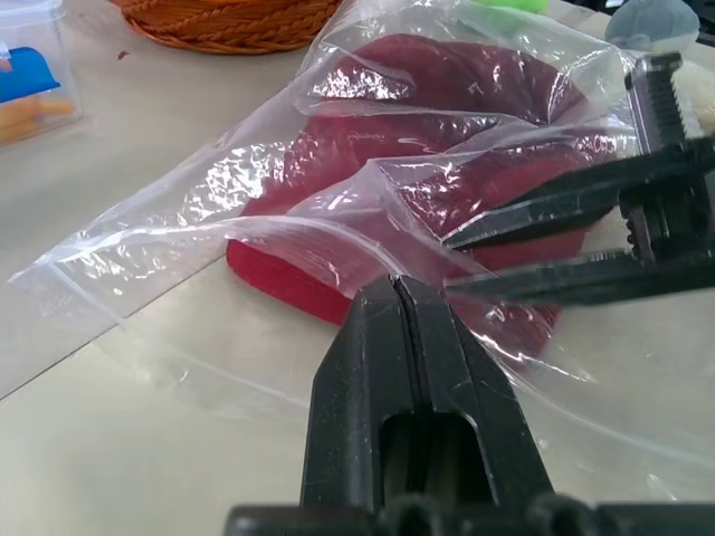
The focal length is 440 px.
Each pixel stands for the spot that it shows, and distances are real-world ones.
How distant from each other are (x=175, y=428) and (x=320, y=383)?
0.100 metres

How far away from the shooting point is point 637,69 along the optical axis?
15.5 centimetres

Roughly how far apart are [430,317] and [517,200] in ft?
0.290

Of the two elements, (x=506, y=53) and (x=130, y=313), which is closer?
(x=130, y=313)

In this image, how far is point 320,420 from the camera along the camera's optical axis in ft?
0.204

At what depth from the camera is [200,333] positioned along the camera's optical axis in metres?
0.169

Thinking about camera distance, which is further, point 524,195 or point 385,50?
point 385,50

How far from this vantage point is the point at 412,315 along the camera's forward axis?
0.075 m

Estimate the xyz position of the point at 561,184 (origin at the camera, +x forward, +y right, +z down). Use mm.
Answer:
(143, 66, -28)

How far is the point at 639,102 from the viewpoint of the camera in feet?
0.497

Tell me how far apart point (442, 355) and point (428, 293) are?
0.018m

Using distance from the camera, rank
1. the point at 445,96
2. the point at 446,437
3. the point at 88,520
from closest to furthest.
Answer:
the point at 446,437 < the point at 88,520 < the point at 445,96

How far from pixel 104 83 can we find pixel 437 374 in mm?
316

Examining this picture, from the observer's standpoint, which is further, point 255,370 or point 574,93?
point 574,93

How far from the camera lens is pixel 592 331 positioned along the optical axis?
17.3cm

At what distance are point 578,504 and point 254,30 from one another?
1.115ft

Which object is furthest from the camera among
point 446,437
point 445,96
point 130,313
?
point 445,96

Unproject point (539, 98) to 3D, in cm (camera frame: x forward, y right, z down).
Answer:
(23.9, 9.9, -9.4)

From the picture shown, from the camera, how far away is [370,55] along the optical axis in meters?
0.245

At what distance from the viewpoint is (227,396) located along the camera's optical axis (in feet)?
0.503

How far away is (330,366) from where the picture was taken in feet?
0.230

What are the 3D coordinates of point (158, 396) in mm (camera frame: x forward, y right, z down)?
(151, -68, 44)

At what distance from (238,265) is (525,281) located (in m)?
0.108
